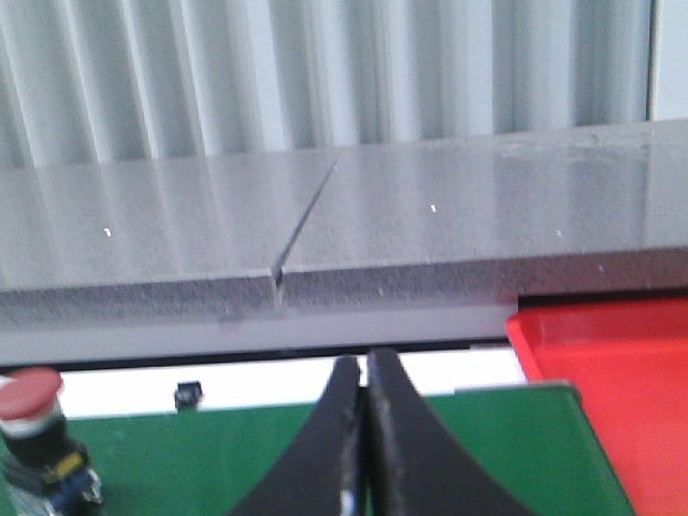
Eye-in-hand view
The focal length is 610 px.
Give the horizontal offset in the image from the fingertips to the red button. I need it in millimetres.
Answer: 162 millimetres left.
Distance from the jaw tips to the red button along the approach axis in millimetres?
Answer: Approximately 149 millimetres.
